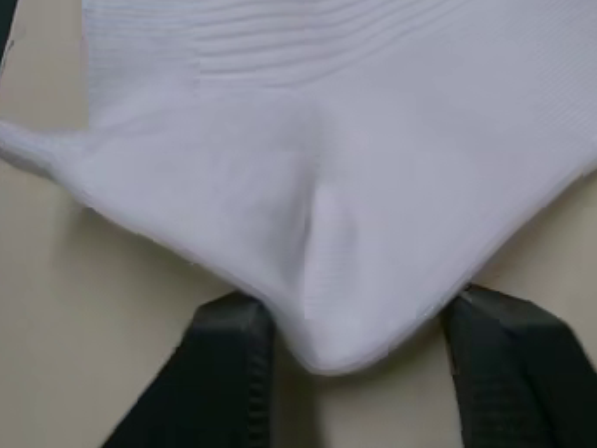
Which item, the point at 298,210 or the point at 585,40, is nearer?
the point at 298,210

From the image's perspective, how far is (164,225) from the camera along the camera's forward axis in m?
0.10

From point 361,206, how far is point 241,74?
42mm

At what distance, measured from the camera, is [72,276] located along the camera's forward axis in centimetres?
11.5

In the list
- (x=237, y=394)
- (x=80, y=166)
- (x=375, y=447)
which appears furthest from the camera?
(x=80, y=166)

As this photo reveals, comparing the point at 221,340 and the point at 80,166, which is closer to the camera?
the point at 221,340

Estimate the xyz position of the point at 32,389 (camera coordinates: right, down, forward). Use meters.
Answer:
(-0.041, 0.026, 0.105)

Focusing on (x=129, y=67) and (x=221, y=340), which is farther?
(x=129, y=67)

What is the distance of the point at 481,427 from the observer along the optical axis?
0.08m

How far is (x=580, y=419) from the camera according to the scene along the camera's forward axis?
63 mm

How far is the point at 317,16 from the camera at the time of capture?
0.14 metres

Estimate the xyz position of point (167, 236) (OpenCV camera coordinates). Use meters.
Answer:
(-0.019, 0.002, 0.100)

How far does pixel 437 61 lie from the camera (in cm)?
13.0

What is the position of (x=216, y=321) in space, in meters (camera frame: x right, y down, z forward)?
(-0.009, 0.011, 0.078)

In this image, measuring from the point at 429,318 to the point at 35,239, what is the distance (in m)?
0.07

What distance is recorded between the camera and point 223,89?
130 mm

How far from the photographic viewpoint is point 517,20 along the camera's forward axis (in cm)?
13.5

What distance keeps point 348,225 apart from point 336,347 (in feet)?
0.07

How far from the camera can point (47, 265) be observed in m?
0.12

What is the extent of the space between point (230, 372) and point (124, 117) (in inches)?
2.85

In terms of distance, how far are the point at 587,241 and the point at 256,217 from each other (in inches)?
1.94

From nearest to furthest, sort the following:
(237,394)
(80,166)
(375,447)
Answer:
(237,394) < (375,447) < (80,166)

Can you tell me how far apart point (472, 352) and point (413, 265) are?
1.8 cm
